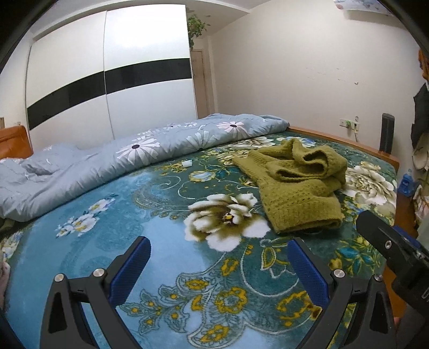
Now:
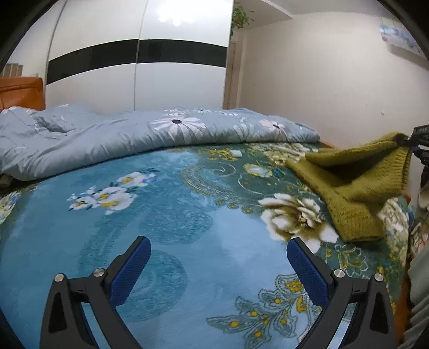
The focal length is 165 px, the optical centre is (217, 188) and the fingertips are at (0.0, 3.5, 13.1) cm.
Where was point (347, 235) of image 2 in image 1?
[279, 225]
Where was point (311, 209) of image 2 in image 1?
[244, 204]
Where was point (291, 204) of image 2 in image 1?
[221, 203]
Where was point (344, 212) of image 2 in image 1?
[276, 198]
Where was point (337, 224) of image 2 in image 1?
[268, 213]
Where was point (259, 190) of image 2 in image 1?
[194, 195]
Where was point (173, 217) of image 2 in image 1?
[117, 231]
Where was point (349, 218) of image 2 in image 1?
[281, 204]
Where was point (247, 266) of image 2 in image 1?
[158, 265]
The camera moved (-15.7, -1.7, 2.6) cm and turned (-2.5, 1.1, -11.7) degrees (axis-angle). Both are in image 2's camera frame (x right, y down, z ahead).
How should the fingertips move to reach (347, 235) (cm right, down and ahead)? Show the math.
In image 1: (279, 225)
Lens distortion: too large to triangulate
Estimated depth ≈ 22.0 cm
Right of the camera ≈ 23.5 cm
Down from the camera ≈ 8.4 cm
From the fingertips = (right, down, depth) − fingertips = (23.5, 8.4, 22.0) − (0.0, 3.5, 13.1) = (23.5, 4.9, 8.9) cm
Is that point where the fingertips would close? no
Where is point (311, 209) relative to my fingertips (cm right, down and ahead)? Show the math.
In image 1: (244, 204)
Lens distortion: too large to triangulate
Estimated depth ≈ 30.7 cm
Right of the camera ≈ 20.0 cm
Down from the camera ≈ 4.4 cm
From the fingertips = (right, down, depth) − fingertips = (20.0, 4.4, 30.7) − (0.0, 3.5, 13.1) = (20.0, 0.9, 17.6) cm
Is that point where the fingertips would close? no
